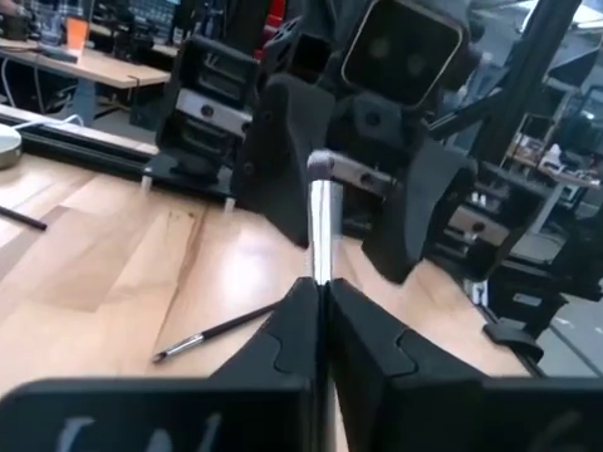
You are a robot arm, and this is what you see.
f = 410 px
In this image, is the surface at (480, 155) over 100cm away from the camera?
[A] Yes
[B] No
B
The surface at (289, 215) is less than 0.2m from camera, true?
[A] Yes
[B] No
A
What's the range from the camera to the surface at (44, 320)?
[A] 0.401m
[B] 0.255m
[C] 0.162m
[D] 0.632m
B
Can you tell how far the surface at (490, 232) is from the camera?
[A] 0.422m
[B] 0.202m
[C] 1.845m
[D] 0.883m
B
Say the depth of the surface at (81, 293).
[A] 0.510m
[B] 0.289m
B
